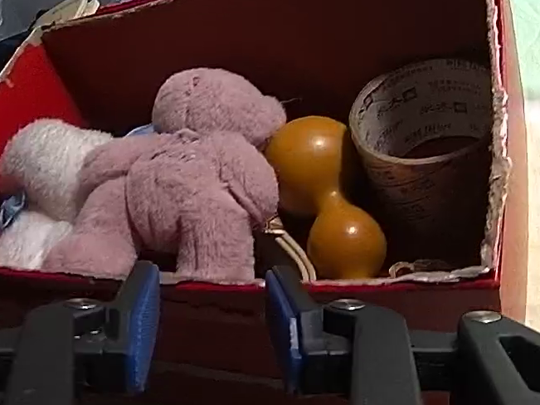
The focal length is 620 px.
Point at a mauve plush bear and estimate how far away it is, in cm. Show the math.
Position in the image: (184, 169)
Edge pixels: (83, 165), (276, 183)
Span in the image = √((276 − 83)² + (183 − 165)²) = 194 px
Real span ≈ 9.7 cm
Distance from the camera = focal length × real span ÷ span in the image = 620 × 9.7 ÷ 194 = 31.0 cm
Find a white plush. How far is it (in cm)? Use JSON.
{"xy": [50, 176], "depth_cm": 31.2}
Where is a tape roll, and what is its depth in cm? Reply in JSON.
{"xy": [432, 129], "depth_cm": 34.6}
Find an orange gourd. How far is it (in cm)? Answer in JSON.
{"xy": [323, 187], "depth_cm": 31.1}
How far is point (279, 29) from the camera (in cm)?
33.9
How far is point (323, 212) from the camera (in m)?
0.306
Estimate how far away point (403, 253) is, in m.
0.313
